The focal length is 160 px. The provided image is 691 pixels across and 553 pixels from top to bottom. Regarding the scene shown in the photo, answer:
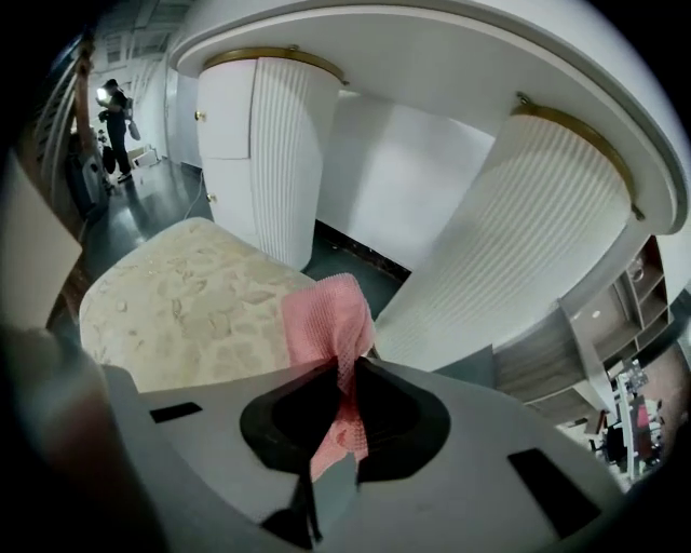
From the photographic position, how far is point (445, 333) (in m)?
0.31

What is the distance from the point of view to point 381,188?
2.092 feet

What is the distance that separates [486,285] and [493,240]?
0.07 m

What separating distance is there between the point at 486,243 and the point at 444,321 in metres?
0.17

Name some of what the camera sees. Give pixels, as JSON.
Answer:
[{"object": "cloth", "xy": [323, 319]}]

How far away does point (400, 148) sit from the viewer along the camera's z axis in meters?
0.51

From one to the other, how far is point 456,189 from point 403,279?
0.50m

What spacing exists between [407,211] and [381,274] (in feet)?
1.16

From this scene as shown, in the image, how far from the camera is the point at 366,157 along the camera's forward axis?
586mm

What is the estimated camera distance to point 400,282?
2.792 ft

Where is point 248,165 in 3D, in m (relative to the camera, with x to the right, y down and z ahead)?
(-0.233, -0.262, 0.304)

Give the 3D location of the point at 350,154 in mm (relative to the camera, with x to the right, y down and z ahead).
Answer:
(11, -530, 609)

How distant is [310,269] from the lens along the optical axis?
0.78m

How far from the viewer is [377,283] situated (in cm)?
81.2

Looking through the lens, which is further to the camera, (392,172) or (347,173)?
(347,173)

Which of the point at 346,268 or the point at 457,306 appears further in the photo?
the point at 346,268

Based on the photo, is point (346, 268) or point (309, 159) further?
point (346, 268)

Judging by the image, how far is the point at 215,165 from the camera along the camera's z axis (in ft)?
0.95
